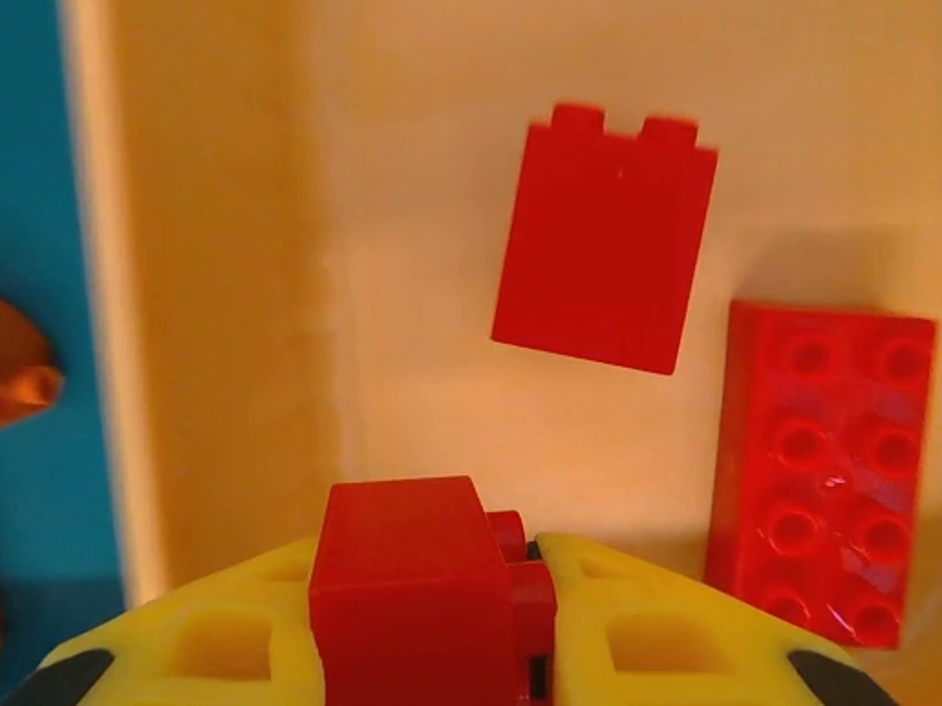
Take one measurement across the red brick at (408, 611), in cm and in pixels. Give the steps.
Actual size ≈ 2.3 cm
Opposite edges: (310, 611), (555, 611)
Size in pixels = 555 − 310 = 245 px
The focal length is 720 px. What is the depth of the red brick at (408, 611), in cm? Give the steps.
Distance from the camera = focal length × actual size ÷ size in pixels = 720 × 2.3 ÷ 245 = 6.8 cm
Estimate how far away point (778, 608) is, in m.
0.136
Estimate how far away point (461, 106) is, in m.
0.155
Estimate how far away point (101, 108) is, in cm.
9.8
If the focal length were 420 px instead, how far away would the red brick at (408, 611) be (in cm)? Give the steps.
Distance from the camera = focal length × actual size ÷ size in pixels = 420 × 2.3 ÷ 245 = 3.9 cm
